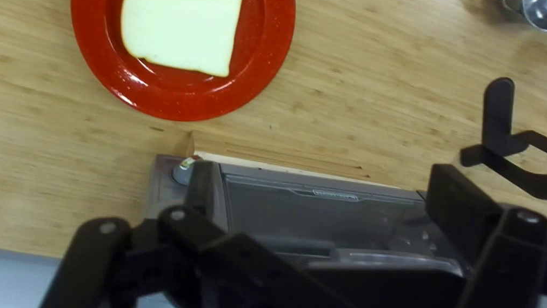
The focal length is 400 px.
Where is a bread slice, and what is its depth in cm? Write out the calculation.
Position in the image: (181, 13)
Endpoints: (122, 11), (235, 33)
Size in pixels = sqrt((235 - 122)^2 + (33 - 11)^2) = 115 px
Actual size: about 13.1 cm
Depth = focal length * actual size / size in pixels = 400 * 13.1 / 115 = 45.6 cm
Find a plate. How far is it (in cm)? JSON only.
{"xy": [176, 94], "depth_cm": 50.3}
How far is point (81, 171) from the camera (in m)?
0.539
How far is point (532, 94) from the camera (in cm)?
61.1
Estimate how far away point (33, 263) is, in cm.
67.2
